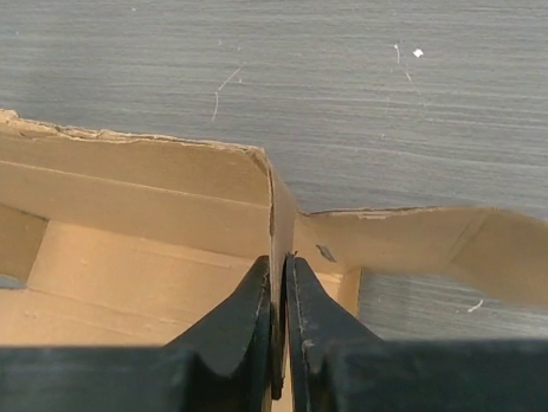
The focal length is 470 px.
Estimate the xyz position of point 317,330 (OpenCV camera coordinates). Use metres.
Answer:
(0.008, 0.023, 0.086)

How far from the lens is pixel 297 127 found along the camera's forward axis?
1.264 ft

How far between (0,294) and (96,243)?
9.3 cm

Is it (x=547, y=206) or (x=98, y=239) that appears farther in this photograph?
(x=98, y=239)

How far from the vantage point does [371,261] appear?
311mm

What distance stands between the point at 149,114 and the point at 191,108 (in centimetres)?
4.0

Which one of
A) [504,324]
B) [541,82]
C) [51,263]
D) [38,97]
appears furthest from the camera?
[38,97]

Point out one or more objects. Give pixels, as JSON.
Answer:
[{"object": "paper box", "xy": [90, 203]}]

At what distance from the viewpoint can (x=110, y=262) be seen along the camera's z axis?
0.370 metres

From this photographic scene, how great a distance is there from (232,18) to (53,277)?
280mm

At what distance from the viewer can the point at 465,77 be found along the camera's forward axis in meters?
0.369

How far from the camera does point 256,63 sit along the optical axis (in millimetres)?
417

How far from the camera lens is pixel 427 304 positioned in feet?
1.038

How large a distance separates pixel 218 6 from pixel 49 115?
19.3cm

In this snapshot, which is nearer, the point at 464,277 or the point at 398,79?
the point at 464,277

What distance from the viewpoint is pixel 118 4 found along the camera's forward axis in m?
0.478

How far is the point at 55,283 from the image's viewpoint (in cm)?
37.6

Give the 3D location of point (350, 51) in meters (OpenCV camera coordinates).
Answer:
(0.067, -0.133, 0.400)
